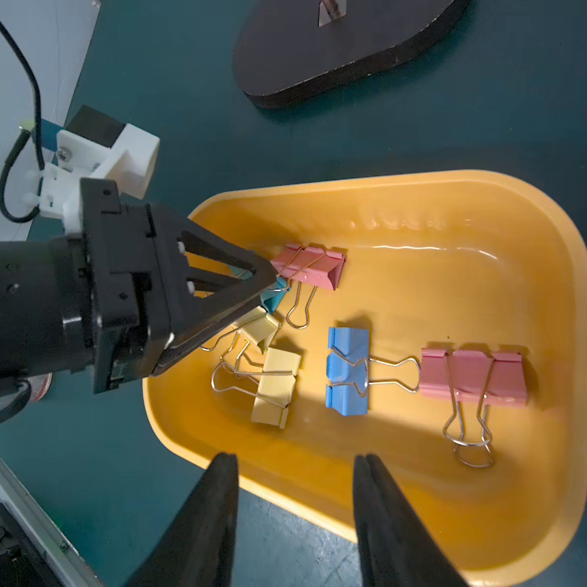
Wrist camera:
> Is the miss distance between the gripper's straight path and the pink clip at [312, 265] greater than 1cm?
Yes.
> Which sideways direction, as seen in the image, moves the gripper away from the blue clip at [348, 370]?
Left.
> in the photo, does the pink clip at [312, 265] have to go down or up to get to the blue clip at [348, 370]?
Down.
